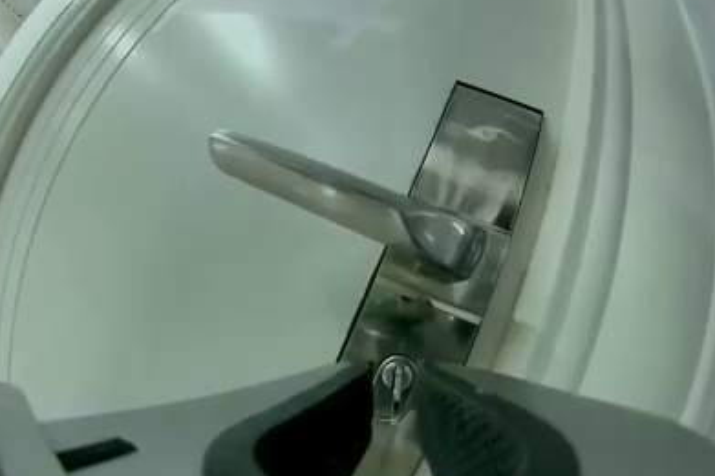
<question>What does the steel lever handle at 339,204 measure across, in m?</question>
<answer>Probably around 0.020 meters.</answer>
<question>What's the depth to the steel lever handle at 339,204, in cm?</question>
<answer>10.6 centimeters.</answer>
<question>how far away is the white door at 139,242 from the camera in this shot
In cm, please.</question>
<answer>Estimated at 18.2 centimeters.</answer>
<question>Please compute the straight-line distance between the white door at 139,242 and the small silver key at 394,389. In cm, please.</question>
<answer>My estimate is 23.1 centimeters.</answer>
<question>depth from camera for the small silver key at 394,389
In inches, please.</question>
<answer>It's 5.7 inches away.</answer>
